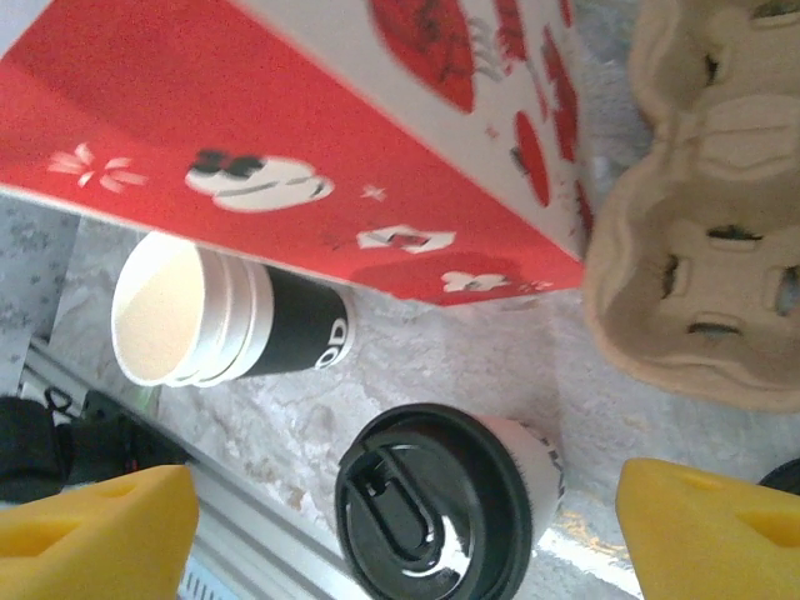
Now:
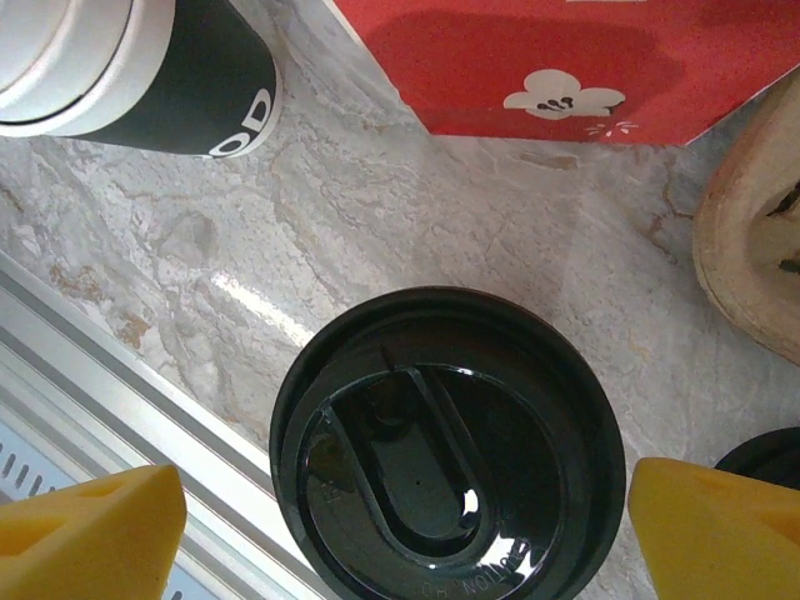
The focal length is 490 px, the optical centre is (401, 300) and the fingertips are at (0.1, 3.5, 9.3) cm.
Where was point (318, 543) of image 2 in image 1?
[362, 573]
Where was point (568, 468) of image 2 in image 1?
[463, 483]
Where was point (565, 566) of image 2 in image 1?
[482, 552]
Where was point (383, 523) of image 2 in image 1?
[388, 547]
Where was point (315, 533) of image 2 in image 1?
[359, 567]
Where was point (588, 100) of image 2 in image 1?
[486, 280]
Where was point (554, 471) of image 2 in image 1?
[458, 489]
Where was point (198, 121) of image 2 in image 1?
[300, 350]
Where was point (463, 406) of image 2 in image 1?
[411, 467]
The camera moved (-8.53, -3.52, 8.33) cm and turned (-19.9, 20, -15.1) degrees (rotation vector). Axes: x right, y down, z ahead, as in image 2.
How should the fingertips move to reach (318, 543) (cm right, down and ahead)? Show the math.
In image 1: (362, 573)
Lens distortion: small
Corrected for the turn = (362, 573) rotated by (19.9, -20, 15.1) degrees = (144, 356)
Shift in y = 356 - 543 = -187 px
Pixels from centre = 356 - 300 = 56 px
Depth = (focal length * move down - pixels from centre * move ahead) / shift = (490 * (-3.52) - 56 * 8.33) / (-187) = (-1724.8 - 466.48) / (-187) = -2191.28 / (-187) = 11.7 cm
Right of the camera = (x - centre x) * depth / focal length = (318 - 401) * 11.7 / 490 = -2.0 cm
Down from the camera = (y - centre y) * depth / focal length = (543 - 300) * 11.7 / 490 = 5.8 cm
Offset = (right, down, depth) - fingertips = (-2.0, 5.8, 11.7) - (0.1, 3.5, 9.3) = (-2.1, 2.3, 2.4) cm
Would closing now pinch that exact spot? no
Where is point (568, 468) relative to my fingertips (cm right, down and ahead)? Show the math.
In image 1: (463, 483)
Lens distortion: small
Corrected for the turn = (463, 483) rotated by (19.9, -20, 15.1) degrees = (265, 295)
Shift in x = 265 - 568 = -303 px
Pixels from centre = 265 - 401 = -136 px
Depth = (focal length * move right - pixels from centre * move ahead) / shift = (490 * (-8.53) - (-136) * 8.33) / (-303) = (-4179.7 - (-1132.88)) / (-303) = -3046.82 / (-303) = 10.1 cm
Right of the camera = (x - centre x) * depth / focal length = (568 - 401) * 10.1 / 490 = 3.4 cm
Down from the camera = (y - centre y) * depth / focal length = (468 - 300) * 10.1 / 490 = 3.5 cm
Offset = (right, down, depth) - fingertips = (3.4, 3.5, 10.1) - (0.1, 3.5, 9.3) = (3.3, 0.0, 0.8) cm
Would closing now pinch that exact spot? maybe
